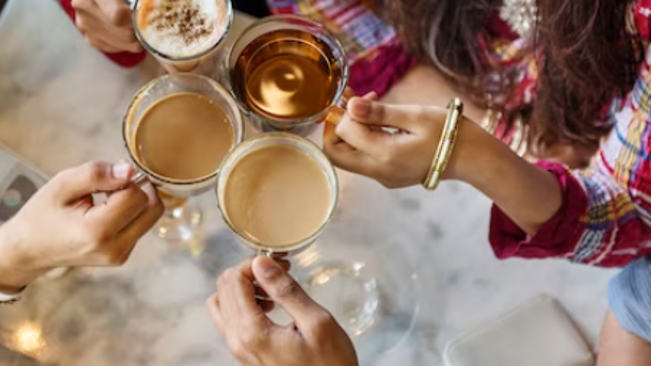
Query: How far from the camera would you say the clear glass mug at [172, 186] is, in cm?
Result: Looks like 109.9 cm.
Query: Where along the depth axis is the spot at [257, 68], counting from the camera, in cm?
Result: That's 117.4 cm.
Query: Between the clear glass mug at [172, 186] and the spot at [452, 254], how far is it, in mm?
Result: They're about 273 mm apart.
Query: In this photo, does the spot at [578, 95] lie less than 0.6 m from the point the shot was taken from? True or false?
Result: False.
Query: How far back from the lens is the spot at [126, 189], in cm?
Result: It's 109.3 cm away.
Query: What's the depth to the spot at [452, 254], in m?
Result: That's 1.216 m.
